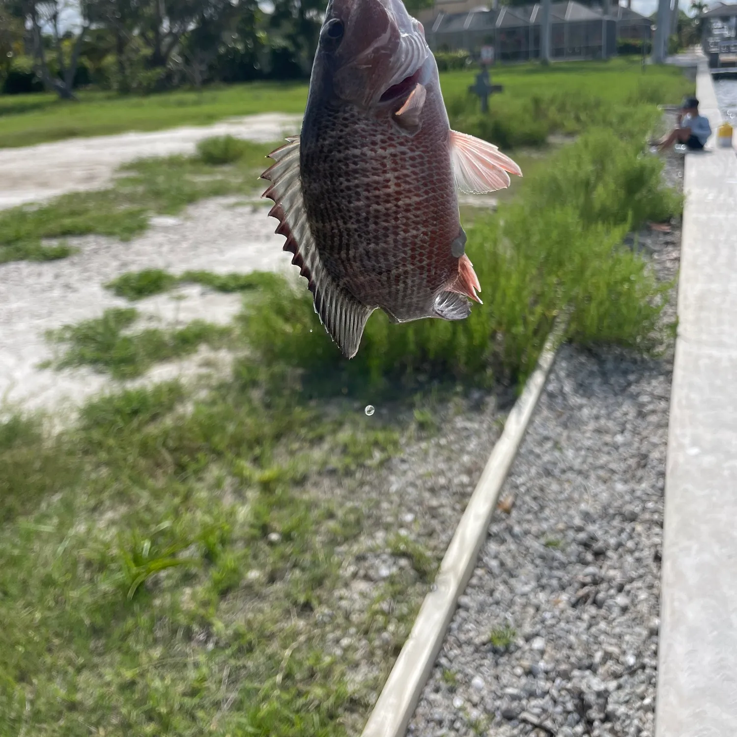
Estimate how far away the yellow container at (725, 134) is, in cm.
1093.8
